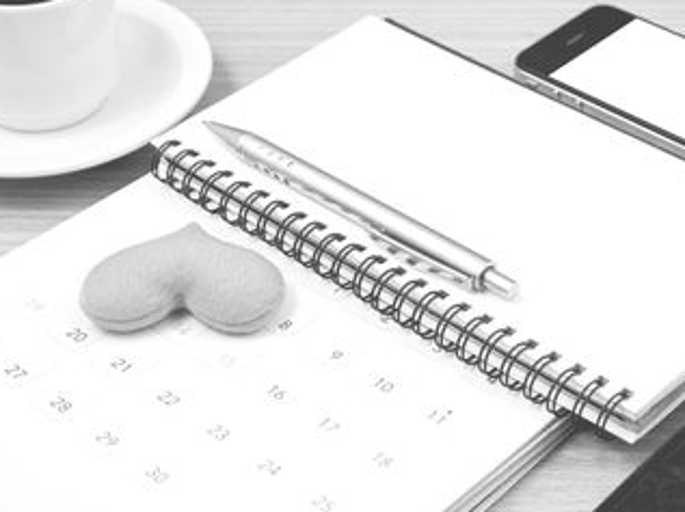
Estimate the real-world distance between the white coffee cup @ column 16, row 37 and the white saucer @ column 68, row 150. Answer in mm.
Roughly 48 mm in a straight line.

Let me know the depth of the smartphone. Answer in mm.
783 mm or so.

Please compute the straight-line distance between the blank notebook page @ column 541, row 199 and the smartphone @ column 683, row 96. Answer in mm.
About 98 mm, straight-line.

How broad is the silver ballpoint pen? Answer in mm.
I'd put it at 10 mm.

